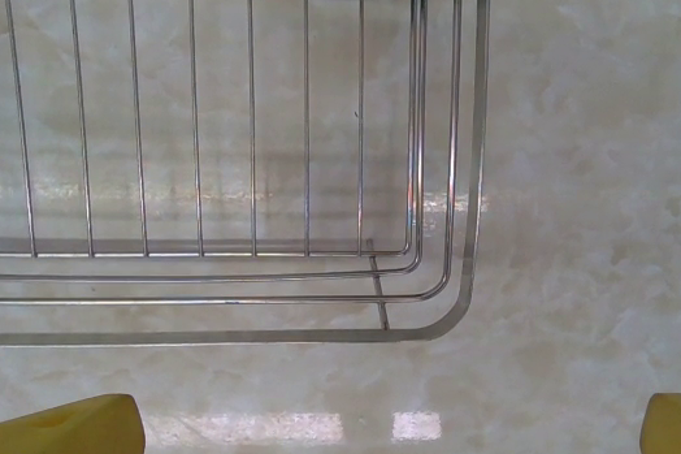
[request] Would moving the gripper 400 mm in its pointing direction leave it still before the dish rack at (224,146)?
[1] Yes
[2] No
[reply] 2
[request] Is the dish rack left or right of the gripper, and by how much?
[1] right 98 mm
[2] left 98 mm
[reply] 2
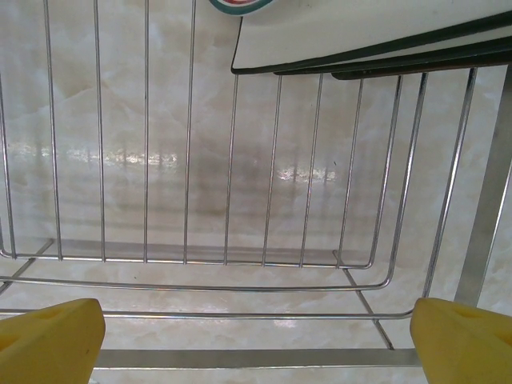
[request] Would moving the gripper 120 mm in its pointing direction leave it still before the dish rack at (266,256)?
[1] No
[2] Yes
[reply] 2
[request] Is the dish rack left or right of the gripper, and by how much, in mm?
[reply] Right 9 mm
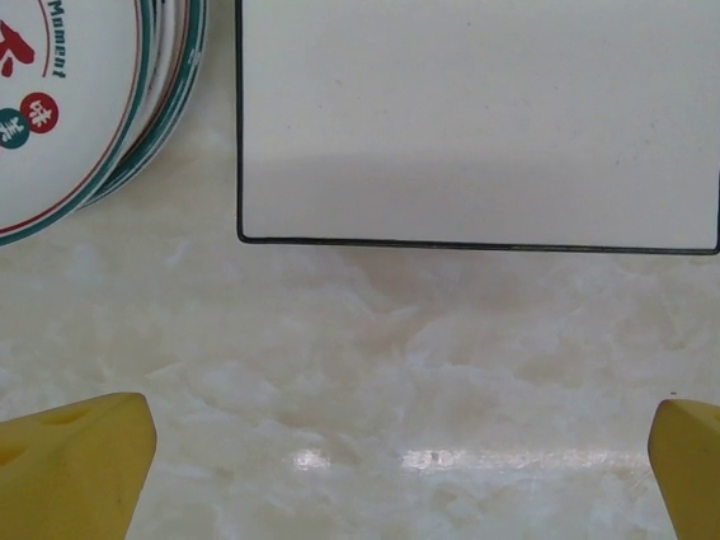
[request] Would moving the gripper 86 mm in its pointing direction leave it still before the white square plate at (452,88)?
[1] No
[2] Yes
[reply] 2
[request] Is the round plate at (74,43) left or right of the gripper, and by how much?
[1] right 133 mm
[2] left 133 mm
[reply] 2
